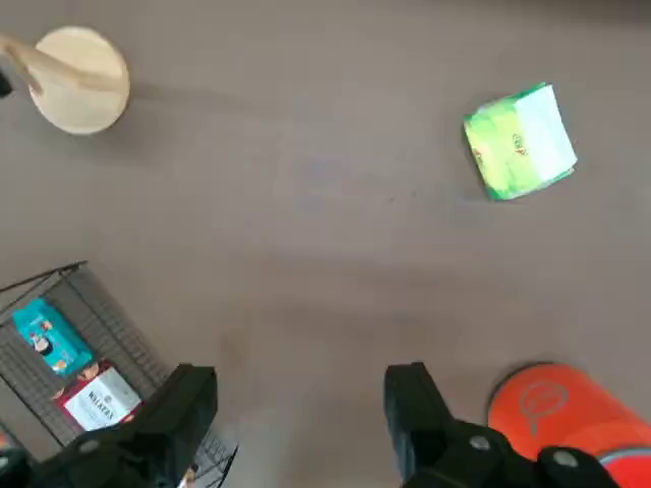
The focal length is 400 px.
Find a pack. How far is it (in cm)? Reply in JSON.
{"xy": [519, 143], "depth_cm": 51.0}
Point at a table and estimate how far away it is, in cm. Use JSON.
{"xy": [304, 224], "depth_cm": 60.2}
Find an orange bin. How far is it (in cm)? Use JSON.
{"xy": [569, 416], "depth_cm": 48.1}
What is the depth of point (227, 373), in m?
0.639
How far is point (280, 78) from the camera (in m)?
0.576
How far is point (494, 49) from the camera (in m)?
0.559
